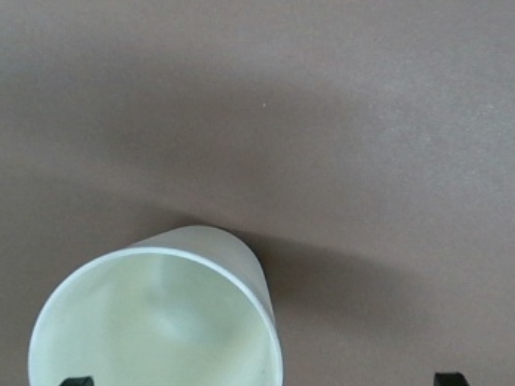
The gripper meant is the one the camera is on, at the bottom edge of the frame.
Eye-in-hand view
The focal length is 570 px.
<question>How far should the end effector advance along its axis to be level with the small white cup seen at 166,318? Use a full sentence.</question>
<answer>Depth-wise, along the approach, the small white cup seen at 166,318 lies in front of the fingers by 83 millimeters.</answer>
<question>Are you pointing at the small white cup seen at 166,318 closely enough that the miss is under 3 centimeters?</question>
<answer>no</answer>
